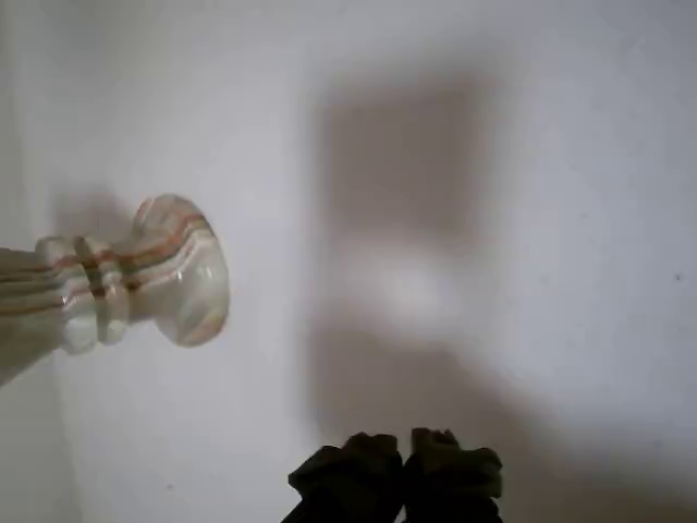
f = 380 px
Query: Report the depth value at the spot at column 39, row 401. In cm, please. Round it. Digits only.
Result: 41
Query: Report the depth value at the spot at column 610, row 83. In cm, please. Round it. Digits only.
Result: 8
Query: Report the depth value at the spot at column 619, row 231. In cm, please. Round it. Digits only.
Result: 9
